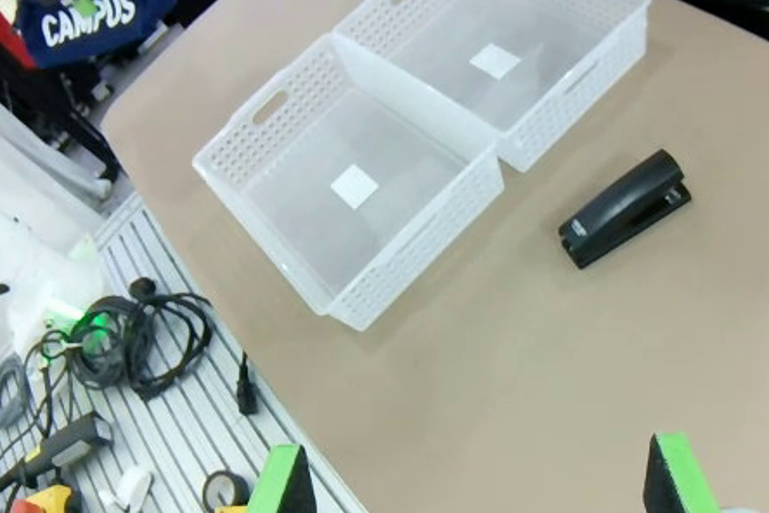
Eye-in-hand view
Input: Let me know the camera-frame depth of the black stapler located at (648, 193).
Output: ~0.493 m
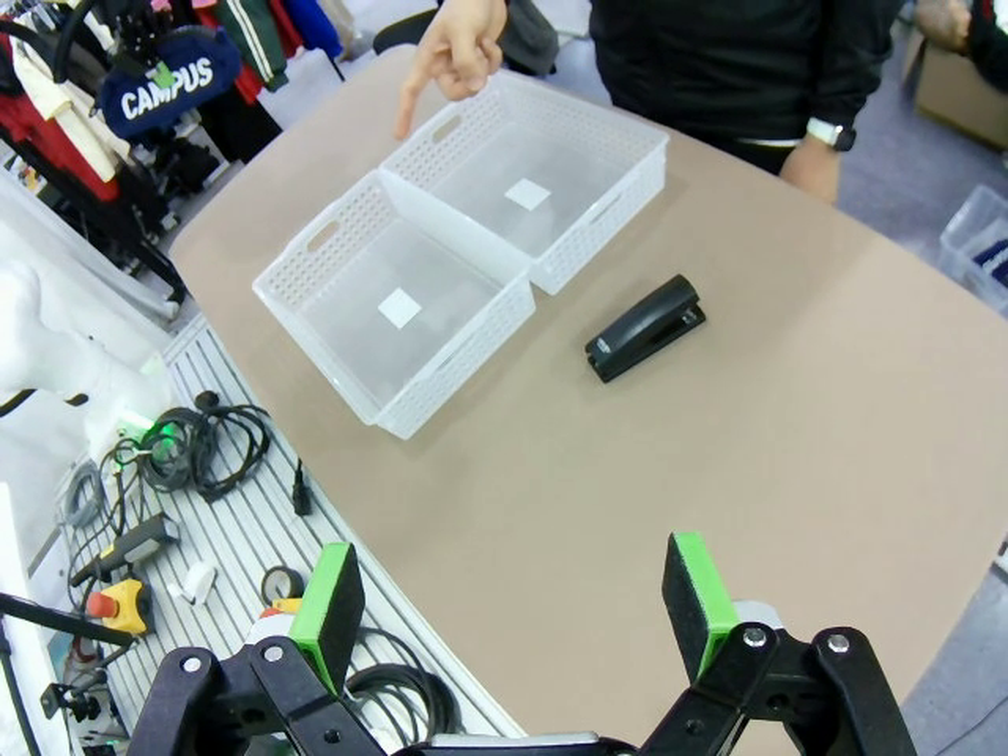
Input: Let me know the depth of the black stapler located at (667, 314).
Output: ~0.493 m
